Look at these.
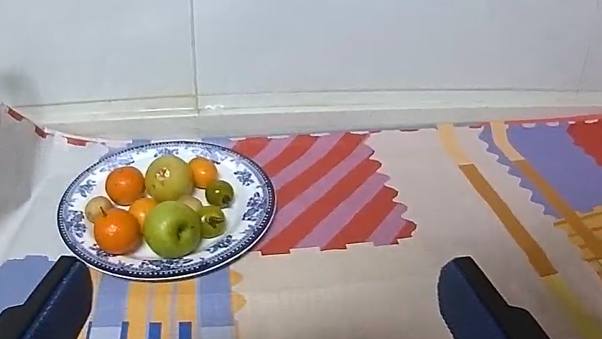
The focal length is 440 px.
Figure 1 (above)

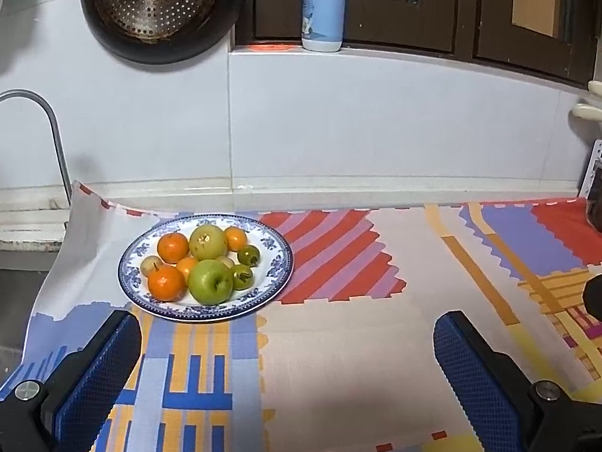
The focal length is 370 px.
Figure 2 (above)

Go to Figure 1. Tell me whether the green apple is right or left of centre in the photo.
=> left
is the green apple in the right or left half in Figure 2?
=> left
